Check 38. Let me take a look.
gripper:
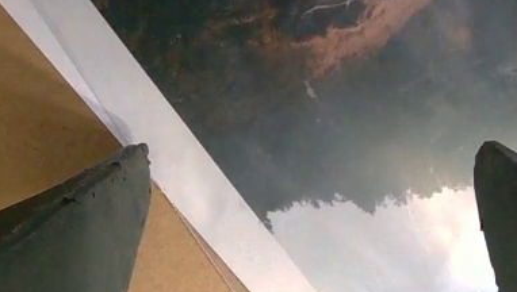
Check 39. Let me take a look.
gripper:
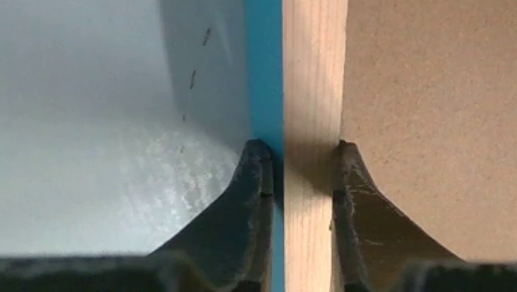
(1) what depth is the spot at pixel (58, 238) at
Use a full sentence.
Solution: From the lens, the spot at pixel (58, 238) is about 14.6 centimetres away.
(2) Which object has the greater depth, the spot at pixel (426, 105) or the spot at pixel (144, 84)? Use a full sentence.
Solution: Comparing how far the spot at pixel (426, 105) and the spot at pixel (144, 84) are from the camera, the farther is the spot at pixel (426, 105).
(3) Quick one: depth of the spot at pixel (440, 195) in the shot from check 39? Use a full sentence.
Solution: From the lens, the spot at pixel (440, 195) in the shot from check 39 is about 18.8 centimetres away.
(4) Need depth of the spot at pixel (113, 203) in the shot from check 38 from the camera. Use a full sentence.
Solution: The depth at the spot at pixel (113, 203) in the shot from check 38 is 12.8 centimetres.
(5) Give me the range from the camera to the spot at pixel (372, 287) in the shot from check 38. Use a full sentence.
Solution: In camera coordinates, the spot at pixel (372, 287) in the shot from check 38 has a depth of 21.5 centimetres.
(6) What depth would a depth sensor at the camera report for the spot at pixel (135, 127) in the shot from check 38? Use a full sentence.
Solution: The spot at pixel (135, 127) in the shot from check 38 sits 15.4 centimetres from the camera.
